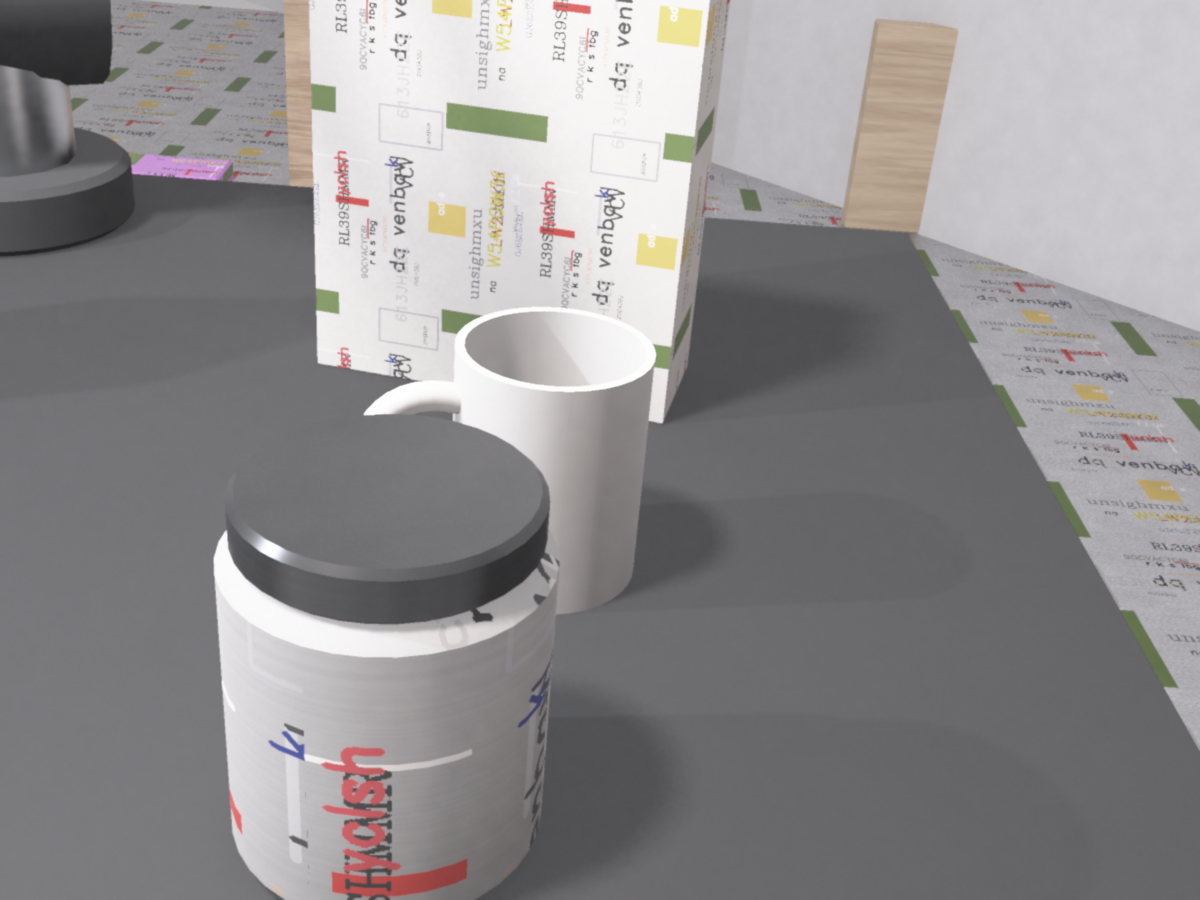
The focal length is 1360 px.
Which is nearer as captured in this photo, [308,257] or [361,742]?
[361,742]

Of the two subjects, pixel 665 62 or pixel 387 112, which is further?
pixel 387 112

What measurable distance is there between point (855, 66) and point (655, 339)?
273.1cm

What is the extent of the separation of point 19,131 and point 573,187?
13.28 inches

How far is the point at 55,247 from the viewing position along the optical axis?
0.728m

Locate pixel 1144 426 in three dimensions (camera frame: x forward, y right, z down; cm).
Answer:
(233.0, 93.1, -4.0)

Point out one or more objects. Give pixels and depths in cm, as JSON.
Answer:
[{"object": "jar", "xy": [386, 658], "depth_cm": 30.3}]

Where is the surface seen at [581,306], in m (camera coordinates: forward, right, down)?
(0.590, -0.008, -0.062)

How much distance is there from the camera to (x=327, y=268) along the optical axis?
610 mm

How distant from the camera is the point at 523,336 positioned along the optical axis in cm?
49.1

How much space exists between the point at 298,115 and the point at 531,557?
2054 mm

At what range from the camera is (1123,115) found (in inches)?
107.05

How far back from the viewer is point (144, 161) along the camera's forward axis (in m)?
2.329

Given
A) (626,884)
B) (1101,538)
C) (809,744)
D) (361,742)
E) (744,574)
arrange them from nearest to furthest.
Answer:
(361,742)
(626,884)
(809,744)
(744,574)
(1101,538)

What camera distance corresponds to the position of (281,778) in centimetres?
32.6

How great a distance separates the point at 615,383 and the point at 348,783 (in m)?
0.169

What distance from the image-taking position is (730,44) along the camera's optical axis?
3.364 metres

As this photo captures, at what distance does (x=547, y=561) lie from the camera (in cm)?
33.7
